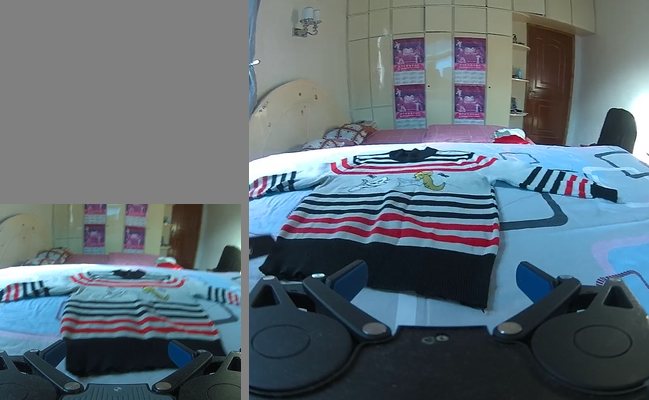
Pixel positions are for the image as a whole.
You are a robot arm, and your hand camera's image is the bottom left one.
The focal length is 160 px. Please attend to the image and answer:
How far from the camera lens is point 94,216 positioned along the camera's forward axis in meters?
2.486

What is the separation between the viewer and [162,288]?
1.885 feet

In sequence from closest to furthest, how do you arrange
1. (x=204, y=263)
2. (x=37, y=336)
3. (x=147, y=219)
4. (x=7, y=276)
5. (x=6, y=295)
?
(x=37, y=336) < (x=6, y=295) < (x=7, y=276) < (x=147, y=219) < (x=204, y=263)

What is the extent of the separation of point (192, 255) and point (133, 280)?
3.542 meters

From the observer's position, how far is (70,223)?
247.8 centimetres

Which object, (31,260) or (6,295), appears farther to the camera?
(31,260)

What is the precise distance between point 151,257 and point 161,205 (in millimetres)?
1299

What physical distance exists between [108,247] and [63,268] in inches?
87.48

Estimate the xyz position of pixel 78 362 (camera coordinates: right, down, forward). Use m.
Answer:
(-0.074, 0.106, 0.253)

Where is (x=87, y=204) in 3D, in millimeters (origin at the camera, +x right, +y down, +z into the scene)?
(-576, -1740, 2354)

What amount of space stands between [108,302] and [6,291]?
400 millimetres

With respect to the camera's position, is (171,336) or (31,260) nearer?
(171,336)

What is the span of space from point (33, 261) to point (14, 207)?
73.9 centimetres

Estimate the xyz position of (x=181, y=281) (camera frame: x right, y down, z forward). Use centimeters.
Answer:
(27.1, -9.0, 65.7)

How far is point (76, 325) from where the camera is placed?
1.142ft

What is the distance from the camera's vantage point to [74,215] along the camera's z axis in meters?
2.418

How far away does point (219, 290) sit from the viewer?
0.593m

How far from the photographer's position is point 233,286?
2.191ft

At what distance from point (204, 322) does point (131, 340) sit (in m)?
0.215

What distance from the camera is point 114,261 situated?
72.35 inches

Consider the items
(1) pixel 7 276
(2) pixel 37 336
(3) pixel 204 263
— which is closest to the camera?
(2) pixel 37 336

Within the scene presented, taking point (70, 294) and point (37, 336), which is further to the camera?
point (70, 294)

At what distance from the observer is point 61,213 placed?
235.5cm
